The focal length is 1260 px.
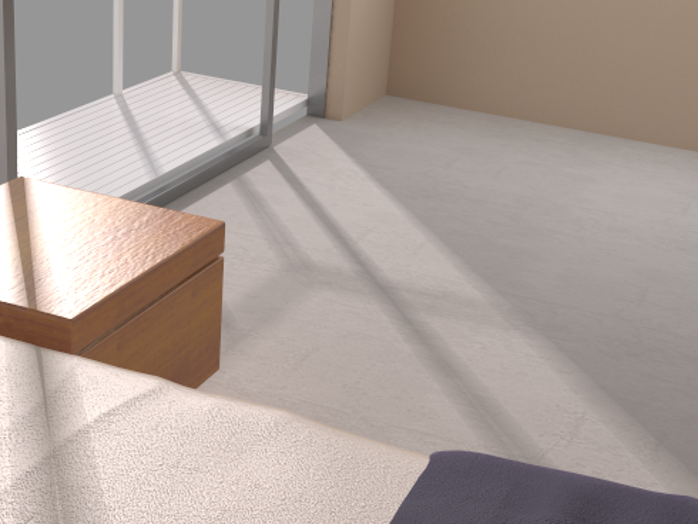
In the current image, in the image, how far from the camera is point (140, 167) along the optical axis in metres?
4.77

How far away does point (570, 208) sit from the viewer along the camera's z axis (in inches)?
195

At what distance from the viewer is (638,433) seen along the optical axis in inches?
130

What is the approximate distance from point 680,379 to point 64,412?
2107 millimetres

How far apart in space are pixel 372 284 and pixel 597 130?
2291 millimetres

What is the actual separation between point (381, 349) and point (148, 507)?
1867mm

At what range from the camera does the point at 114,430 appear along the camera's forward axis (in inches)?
79.7

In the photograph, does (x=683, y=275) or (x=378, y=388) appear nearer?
(x=378, y=388)

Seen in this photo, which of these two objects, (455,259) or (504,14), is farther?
(504,14)

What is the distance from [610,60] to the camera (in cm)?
585

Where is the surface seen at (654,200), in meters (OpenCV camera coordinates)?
(1.25, -0.25, 5.12)

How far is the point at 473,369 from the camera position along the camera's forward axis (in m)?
3.58

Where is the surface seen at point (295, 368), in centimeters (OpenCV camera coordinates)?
(-15, 29, 351)

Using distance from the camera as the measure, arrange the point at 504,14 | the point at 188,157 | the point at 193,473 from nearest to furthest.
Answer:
the point at 193,473 < the point at 188,157 < the point at 504,14

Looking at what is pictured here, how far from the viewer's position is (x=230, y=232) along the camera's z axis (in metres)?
4.42

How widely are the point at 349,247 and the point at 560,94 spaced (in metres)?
2.04

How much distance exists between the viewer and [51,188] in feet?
10.0

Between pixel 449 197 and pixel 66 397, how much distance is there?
3.01m

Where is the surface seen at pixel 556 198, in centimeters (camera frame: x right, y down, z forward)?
(83, -25, 505)

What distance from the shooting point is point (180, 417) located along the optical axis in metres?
2.08

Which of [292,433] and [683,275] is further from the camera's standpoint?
[683,275]

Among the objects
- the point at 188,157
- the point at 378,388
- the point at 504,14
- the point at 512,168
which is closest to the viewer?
the point at 378,388

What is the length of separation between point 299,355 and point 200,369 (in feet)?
2.11
